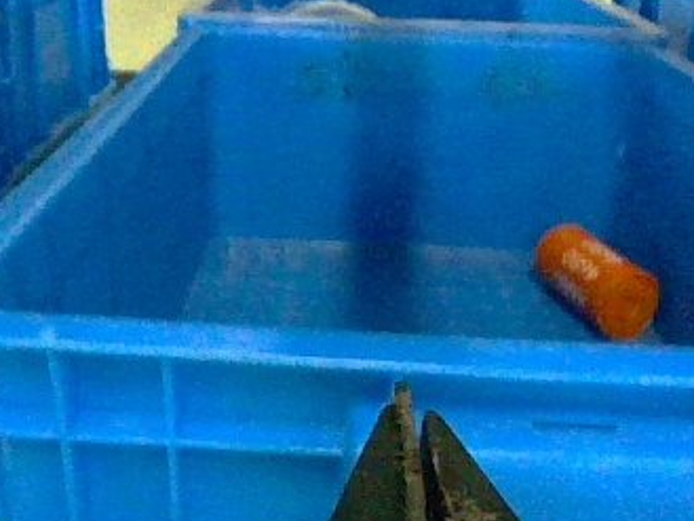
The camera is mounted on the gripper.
Pixel [654, 294] lies at roughly 50.5cm from the camera.
Along the camera's viewing axis, pixel [245, 271] is 57.1cm out.
Comparing pixel [431, 460] with pixel [30, 230], the object at greater depth is pixel [30, 230].
The range from the camera to pixel [39, 125] is 77.6cm.
The distance between the lens and pixel [237, 475] is 20.2cm.
From the lens, pixel [131, 435] is about 19.5cm away.
Between pixel [39, 125] and pixel [431, 460], the distance is 76.4cm.
